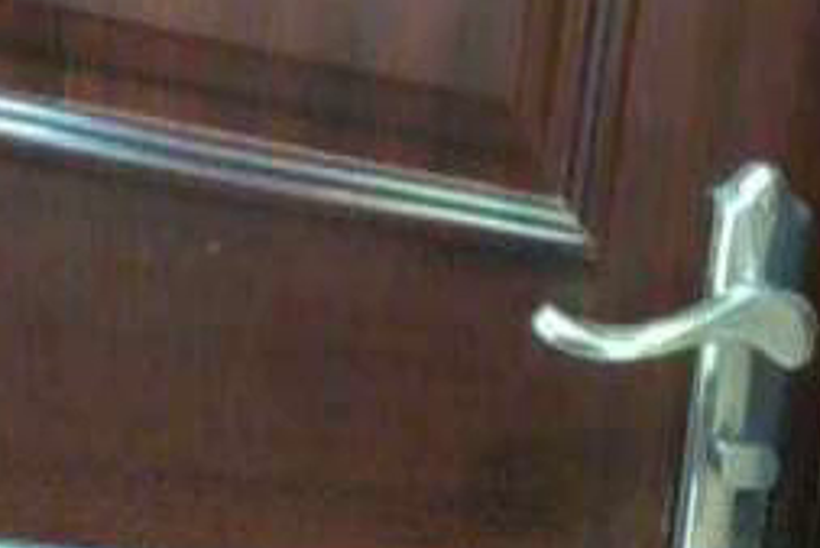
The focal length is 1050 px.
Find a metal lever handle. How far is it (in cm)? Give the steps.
Position in the image: (763, 319)
Opposite edges: (533, 319), (814, 328)
Size in pixels = sqrt((814 - 533)^2 + (328 - 319)^2) = 281 px
Physical size: about 11.4 cm
Distance = focal length * physical size / size in pixels = 1050 * 11.4 / 281 = 42.6 cm
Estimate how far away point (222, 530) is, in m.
0.436
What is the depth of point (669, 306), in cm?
45.6
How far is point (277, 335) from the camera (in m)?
0.432
